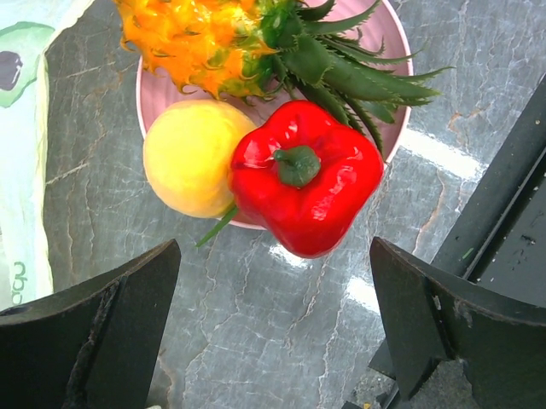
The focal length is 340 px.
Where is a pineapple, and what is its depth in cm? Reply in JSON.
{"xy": [218, 46], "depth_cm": 17.7}
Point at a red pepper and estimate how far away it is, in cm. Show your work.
Location: (305, 170)
Edges: (244, 137), (357, 214)
Span in pixels = √((357 − 244)² + (214 − 137)²) = 137 px
Real span ≈ 6.8 cm
Depth = focal length × real span ÷ span in pixels = 340 × 6.8 ÷ 137 = 16.9 cm
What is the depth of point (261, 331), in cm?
28.0
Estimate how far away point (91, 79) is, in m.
0.28
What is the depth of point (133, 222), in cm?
28.9
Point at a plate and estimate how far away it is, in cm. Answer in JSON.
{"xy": [158, 93], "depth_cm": 26.4}
